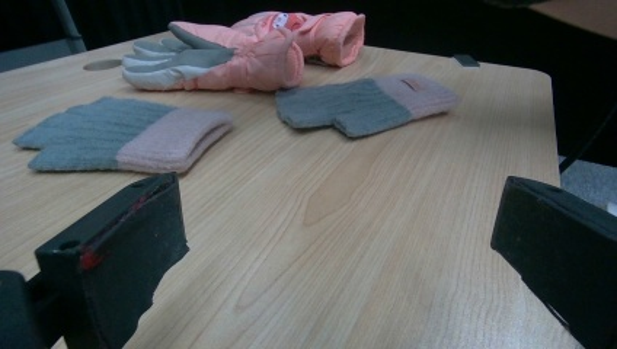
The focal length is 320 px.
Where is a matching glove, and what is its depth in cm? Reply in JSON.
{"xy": [367, 105], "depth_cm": 28.4}
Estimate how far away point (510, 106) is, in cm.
30.7
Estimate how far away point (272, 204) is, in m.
0.195
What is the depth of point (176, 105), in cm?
31.3
